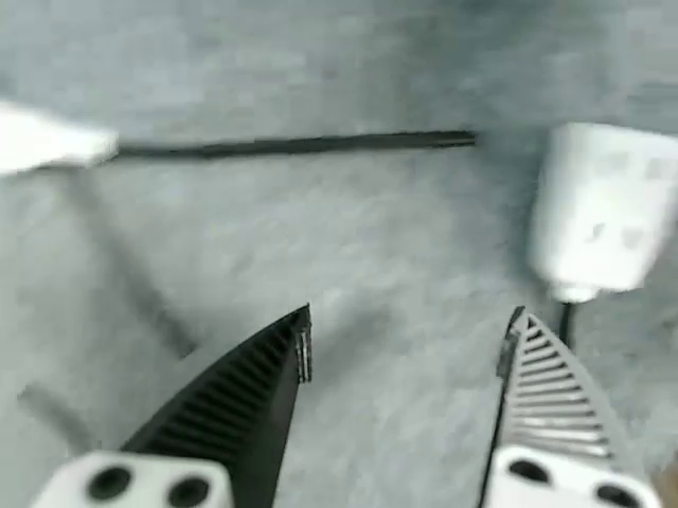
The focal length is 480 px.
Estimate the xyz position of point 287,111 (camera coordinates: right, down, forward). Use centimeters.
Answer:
(-1.7, -4.6, 15.6)

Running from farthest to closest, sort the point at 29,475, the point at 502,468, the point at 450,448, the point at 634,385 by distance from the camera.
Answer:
1. the point at 29,475
2. the point at 450,448
3. the point at 634,385
4. the point at 502,468

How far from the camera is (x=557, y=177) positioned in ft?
0.485

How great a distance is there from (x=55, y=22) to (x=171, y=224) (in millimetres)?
75

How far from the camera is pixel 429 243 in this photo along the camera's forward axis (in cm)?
16.9

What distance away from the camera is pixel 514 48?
0.141 meters

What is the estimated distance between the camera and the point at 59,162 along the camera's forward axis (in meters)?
0.176

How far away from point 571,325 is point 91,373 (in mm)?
200

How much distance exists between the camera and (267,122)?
0.519 feet

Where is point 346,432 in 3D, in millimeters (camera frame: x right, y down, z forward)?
(4, 76, 206)

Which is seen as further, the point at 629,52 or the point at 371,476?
the point at 371,476

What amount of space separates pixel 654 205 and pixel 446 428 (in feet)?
0.374

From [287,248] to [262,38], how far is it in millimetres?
70

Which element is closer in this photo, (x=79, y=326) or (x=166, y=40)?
(x=166, y=40)

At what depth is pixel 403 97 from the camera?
15.1 centimetres

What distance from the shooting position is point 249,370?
0.105 metres

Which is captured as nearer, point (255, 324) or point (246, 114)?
point (246, 114)

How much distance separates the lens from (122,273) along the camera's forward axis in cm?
19.1

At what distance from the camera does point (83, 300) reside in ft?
0.652

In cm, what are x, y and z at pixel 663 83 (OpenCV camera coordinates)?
(9.5, -5.0, 14.0)

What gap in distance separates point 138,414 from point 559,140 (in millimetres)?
206

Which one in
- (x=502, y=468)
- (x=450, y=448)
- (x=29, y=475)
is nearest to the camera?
(x=502, y=468)

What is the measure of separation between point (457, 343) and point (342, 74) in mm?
106
